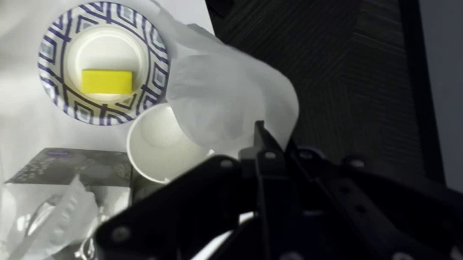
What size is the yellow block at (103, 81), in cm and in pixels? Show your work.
Actual span ~ 6.2 cm
Opposite edges: (82, 81), (132, 82)
Span in pixels = sqrt((132 - 82)**2 + (82 - 81)**2) = 50 px
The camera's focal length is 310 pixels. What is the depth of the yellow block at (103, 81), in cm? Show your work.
Depth = focal length * actual span / span in pixels = 310 * 6.2 / 50 = 38.4 cm
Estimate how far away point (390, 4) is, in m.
1.42
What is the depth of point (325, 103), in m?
1.40
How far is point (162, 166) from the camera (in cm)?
39.9
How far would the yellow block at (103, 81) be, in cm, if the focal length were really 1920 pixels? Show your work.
Depth = focal length * actual span / span in pixels = 1920 * 6.2 / 50 = 238.1 cm
